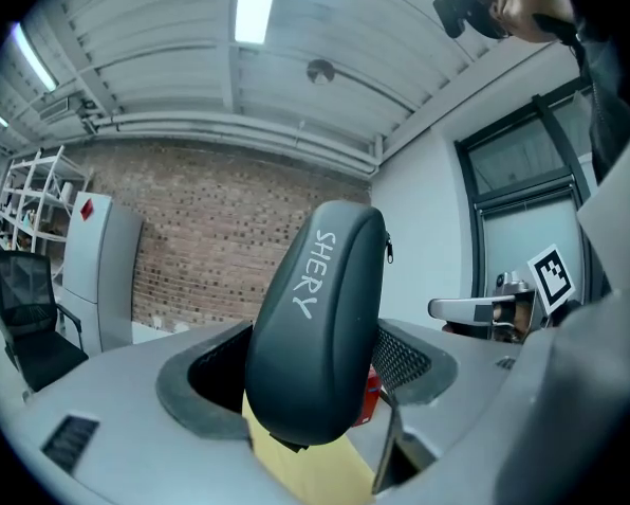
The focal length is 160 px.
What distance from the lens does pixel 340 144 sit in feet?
4.746

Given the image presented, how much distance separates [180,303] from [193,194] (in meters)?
1.134

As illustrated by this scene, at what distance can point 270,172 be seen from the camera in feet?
5.430

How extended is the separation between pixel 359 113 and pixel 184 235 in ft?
7.344

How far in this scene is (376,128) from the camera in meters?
1.498

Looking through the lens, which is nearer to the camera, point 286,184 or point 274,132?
point 274,132

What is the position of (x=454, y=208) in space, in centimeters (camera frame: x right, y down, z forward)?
(106.7, -32.5, 97.3)

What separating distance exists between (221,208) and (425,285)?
2043 mm

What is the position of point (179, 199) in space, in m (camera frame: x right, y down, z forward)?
(-1.429, -0.541, 1.314)

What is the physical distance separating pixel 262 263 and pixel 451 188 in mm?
1833

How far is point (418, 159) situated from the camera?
1.322 m

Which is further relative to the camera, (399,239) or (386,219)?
(386,219)

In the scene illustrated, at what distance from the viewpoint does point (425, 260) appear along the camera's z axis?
3.955ft

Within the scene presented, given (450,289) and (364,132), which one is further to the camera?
(364,132)

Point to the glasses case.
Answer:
(318, 319)

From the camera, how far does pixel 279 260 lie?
164.2 cm

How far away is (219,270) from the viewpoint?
143.7 centimetres

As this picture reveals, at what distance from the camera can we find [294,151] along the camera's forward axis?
159.9 cm
